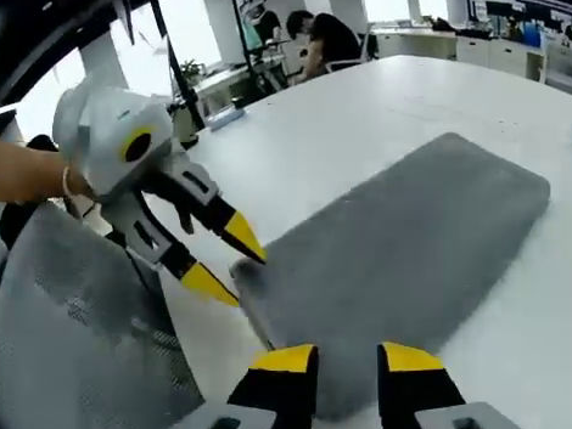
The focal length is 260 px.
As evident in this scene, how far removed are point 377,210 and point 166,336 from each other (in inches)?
10.51

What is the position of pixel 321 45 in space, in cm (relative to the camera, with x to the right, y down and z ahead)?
(22.2, -142.0, 180.8)

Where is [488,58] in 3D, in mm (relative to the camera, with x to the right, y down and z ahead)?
(1855, -1628, 1591)

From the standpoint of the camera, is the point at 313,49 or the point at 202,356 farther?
the point at 313,49

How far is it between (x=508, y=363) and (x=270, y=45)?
218.2cm

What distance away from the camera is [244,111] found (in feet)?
2.395

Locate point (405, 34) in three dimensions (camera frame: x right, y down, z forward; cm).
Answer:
(131.5, -228.1, 235.2)

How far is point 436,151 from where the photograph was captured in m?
0.293

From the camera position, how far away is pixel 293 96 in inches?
28.95

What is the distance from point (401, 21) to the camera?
12.829 ft

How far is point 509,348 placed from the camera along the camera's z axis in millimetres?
117

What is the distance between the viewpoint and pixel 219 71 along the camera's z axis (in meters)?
3.036

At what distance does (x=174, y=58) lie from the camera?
2.661 feet

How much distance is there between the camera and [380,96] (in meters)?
0.551

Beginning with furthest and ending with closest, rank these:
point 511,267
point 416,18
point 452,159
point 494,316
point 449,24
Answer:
point 416,18, point 449,24, point 452,159, point 511,267, point 494,316

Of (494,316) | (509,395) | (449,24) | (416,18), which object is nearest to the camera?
(509,395)

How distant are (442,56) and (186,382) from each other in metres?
3.825

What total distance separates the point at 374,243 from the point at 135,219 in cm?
20.4

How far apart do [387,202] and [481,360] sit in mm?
181

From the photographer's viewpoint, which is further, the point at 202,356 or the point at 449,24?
the point at 449,24

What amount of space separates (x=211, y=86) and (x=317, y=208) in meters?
2.198

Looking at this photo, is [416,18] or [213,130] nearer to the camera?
[213,130]

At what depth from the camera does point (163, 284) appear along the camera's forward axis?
0.983ft
